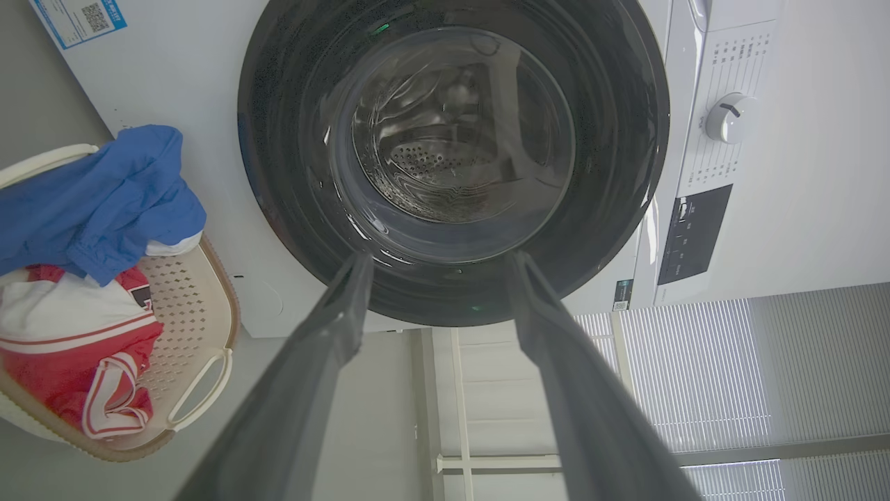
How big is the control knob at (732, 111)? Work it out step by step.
Real span ~ 5.6 cm
Edge pixels: (724, 142), (738, 93)
Span in the image = sqrt((738 - 724)**2 + (142 - 93)**2) = 51 px
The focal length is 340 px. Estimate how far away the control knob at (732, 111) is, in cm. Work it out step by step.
Distance = focal length * real span / span in the image = 340 * 5.6 / 51 = 37.3 cm
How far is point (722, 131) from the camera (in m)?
0.389
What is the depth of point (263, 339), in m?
0.756
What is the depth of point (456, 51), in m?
0.392
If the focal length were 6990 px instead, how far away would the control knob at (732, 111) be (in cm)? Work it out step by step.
Distance = focal length * real span / span in the image = 6990 * 5.6 / 51 = 767.5 cm
